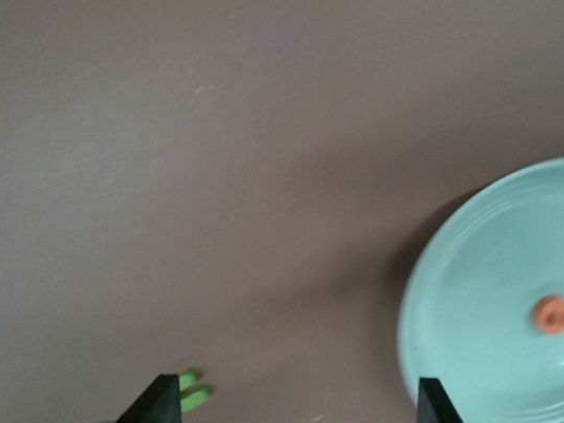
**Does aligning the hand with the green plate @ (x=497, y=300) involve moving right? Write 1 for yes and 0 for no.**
1

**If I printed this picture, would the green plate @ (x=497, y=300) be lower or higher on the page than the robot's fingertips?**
higher

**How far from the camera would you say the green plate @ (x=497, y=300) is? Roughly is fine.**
260 millimeters

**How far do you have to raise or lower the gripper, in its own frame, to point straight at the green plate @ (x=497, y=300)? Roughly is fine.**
up 9 millimeters

